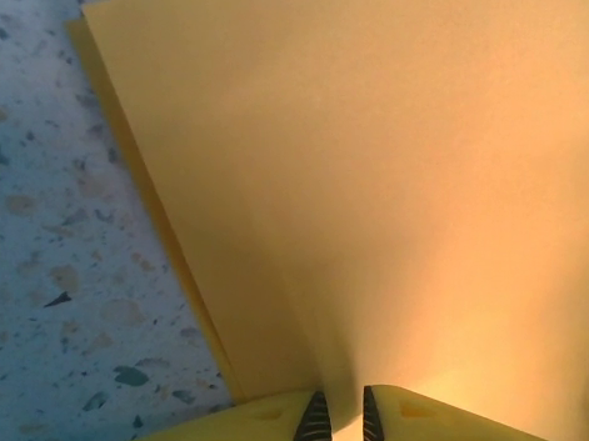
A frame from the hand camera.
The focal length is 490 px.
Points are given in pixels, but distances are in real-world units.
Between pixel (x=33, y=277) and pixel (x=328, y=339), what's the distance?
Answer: About 4.9cm, straight-line.
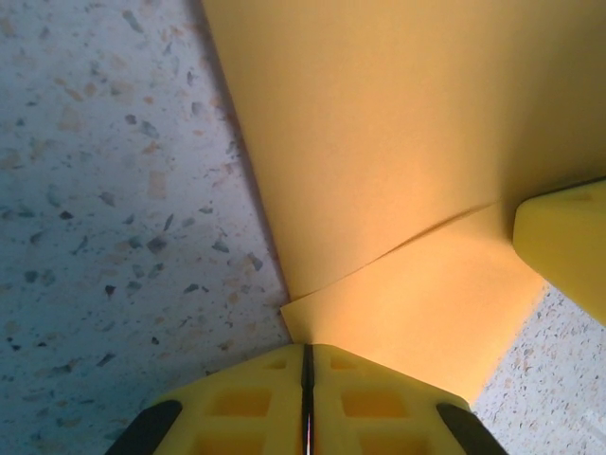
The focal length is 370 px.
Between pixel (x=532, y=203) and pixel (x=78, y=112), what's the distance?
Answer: About 10.2cm, straight-line.
